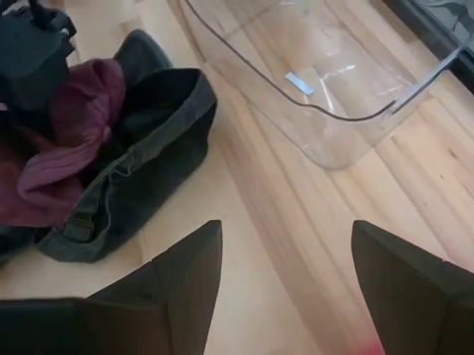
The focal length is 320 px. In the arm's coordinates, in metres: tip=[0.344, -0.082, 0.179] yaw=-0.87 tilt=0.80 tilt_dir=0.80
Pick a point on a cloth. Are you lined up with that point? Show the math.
Cloth: pixel (9, 191)
Going straight down, the gripper lands at: (293, 291)
Error right in the image ≈ -0.222 m
Error up in the image ≈ 0.068 m
Image right, in the arm's axes = (cos(yaw), sin(yaw)) = (cos(-0.87), sin(-0.87)) = (0.645, -0.764)
Image up, in the arm's axes = (-sin(yaw), cos(yaw)) = (0.764, 0.645)
Move = error right · image right + error up · image up = -0.222 · (0.645, -0.764) + 0.068 · (0.764, 0.645) = (-0.091, 0.213) m
Target = tip + move = (0.344, -0.082) + (-0.091, 0.213) = (0.253, 0.131) m
Distance to move = √((-0.091)² + 0.213²) = 0.232 m
Lined up (within 0.02 m)? 0.232 ≥ 0.02, so no
